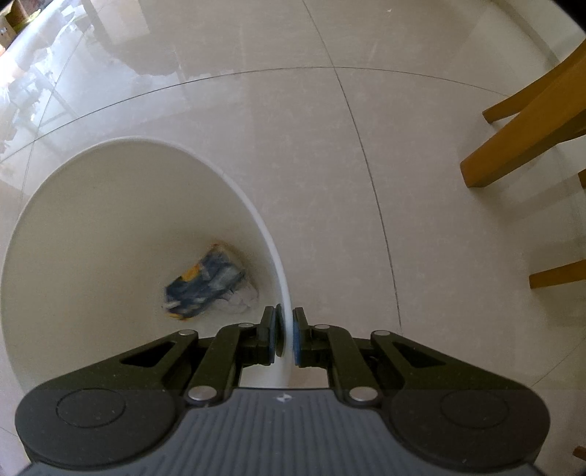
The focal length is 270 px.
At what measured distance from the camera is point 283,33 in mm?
478

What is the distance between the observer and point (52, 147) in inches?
16.37

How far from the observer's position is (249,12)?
494 millimetres

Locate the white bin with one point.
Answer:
[109, 205]

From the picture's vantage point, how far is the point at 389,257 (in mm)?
395

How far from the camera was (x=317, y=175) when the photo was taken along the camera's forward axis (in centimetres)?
41.3

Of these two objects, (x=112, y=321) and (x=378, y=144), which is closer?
(x=112, y=321)

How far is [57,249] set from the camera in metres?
0.174

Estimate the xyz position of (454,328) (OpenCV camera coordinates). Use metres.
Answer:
(0.289, 0.133, 0.375)

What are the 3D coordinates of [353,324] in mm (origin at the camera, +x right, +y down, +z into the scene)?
(107, 110, 374)

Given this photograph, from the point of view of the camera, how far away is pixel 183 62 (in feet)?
1.495

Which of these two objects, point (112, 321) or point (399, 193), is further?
point (399, 193)

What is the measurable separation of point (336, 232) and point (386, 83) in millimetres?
341

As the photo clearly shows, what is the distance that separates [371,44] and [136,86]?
1.700ft

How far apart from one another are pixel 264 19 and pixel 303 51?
157 millimetres

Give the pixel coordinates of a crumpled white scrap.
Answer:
(239, 298)

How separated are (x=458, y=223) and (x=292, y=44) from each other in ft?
1.579

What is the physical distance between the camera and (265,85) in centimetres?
44.5
